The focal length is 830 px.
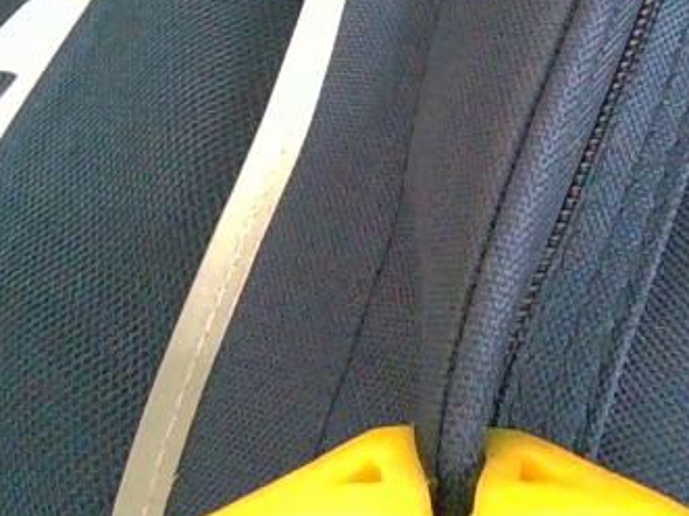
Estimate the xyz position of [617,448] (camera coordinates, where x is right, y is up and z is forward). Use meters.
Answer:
(0.031, -0.022, 0.094)

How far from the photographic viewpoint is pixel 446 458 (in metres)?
0.083

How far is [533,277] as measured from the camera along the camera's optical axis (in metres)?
0.090

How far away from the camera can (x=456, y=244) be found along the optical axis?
0.094 meters

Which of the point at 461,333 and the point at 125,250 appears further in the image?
the point at 125,250

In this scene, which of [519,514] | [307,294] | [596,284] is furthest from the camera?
[307,294]

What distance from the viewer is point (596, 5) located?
93 mm

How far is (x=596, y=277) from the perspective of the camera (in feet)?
0.304

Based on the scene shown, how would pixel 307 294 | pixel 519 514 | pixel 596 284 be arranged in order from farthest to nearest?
pixel 307 294
pixel 596 284
pixel 519 514

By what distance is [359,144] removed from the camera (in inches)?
5.16

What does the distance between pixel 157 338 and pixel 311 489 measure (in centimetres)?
7.2

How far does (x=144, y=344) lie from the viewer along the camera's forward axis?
0.476 ft

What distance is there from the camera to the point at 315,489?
0.079 m

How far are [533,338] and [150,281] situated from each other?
0.260ft

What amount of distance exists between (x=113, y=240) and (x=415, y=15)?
0.221 feet

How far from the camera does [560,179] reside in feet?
0.299

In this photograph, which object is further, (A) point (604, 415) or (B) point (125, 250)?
(B) point (125, 250)

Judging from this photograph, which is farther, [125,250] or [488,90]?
[125,250]

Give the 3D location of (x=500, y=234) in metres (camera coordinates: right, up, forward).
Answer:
(0.017, 0.003, 0.089)

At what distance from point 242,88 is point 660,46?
82mm

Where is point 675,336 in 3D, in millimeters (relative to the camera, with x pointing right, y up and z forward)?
(39, -9, 96)

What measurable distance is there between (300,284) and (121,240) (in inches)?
1.57
